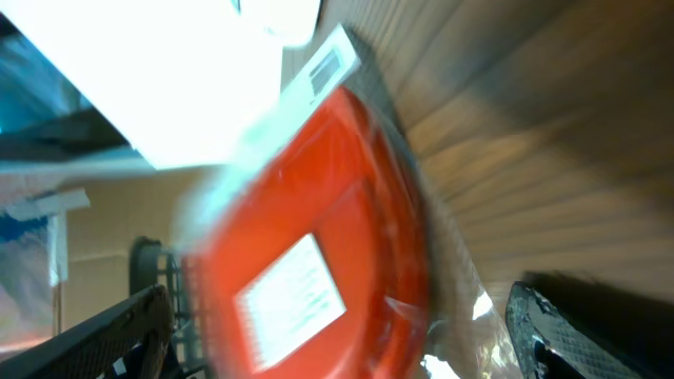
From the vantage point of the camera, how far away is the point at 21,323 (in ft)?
3.00

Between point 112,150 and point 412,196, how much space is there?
110.8 cm

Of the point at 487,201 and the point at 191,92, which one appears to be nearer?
the point at 487,201

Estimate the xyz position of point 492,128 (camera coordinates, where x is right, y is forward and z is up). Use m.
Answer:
(0.043, 0.093, 0.016)

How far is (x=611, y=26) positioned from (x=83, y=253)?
120.5 cm

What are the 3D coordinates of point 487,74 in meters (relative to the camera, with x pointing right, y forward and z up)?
(0.041, 0.092, 0.031)

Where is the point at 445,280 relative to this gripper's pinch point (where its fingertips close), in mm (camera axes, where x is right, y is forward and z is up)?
(42, 34, 0)

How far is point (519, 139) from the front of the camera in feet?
0.28

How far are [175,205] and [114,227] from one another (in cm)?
18.0

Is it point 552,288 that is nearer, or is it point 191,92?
point 552,288

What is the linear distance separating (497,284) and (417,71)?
0.08 m

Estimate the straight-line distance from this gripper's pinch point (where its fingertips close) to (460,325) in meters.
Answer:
0.06

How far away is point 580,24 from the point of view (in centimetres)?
6.5

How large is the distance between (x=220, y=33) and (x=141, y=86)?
20.6 centimetres

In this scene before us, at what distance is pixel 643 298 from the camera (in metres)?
0.06

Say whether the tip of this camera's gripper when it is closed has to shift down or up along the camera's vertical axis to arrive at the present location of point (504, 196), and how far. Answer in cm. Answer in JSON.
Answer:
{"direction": "up", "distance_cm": 3.3}

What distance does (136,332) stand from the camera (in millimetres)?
79

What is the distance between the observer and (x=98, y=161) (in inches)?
39.24

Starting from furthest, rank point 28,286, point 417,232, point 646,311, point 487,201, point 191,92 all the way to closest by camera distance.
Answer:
point 28,286 > point 191,92 > point 417,232 > point 487,201 > point 646,311

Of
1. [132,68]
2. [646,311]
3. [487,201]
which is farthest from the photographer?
[132,68]

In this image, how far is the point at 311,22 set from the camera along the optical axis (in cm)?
27.6

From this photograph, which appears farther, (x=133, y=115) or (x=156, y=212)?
(x=156, y=212)

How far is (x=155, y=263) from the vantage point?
55.7cm

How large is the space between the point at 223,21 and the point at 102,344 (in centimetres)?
54.5

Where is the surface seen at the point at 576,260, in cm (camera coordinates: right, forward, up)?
(5.2, 7.3, -1.6)

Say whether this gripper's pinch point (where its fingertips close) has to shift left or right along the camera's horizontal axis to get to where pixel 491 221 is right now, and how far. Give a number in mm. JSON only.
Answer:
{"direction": "right", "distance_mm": 46}

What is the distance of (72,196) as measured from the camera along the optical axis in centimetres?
99.6
